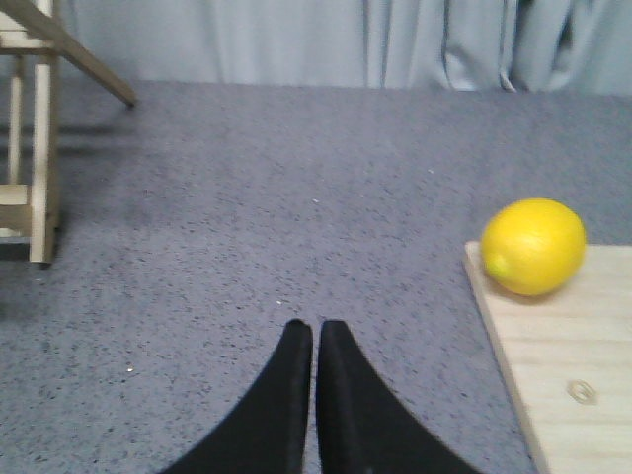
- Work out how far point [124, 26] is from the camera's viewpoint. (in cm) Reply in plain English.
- I'd estimate 61.1 cm.
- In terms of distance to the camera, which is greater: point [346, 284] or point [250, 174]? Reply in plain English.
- It's point [250, 174].
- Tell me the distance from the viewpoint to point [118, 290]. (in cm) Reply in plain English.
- It's roughly 38.8 cm from the lens.
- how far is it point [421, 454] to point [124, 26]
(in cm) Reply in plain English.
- I'd say 65.9 cm.
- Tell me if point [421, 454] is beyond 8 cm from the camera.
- No
